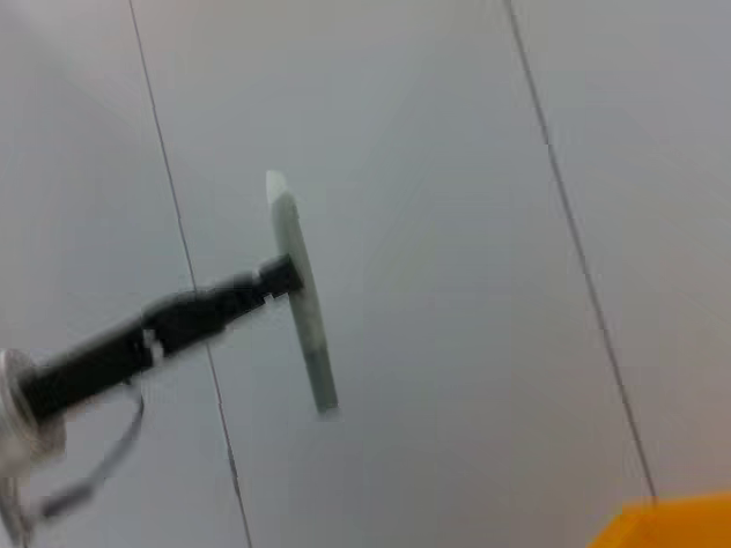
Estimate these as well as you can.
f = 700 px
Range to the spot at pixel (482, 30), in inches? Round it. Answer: approximately 22 inches
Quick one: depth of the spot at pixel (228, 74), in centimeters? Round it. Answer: approximately 70 centimeters
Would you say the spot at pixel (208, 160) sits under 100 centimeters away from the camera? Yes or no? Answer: yes
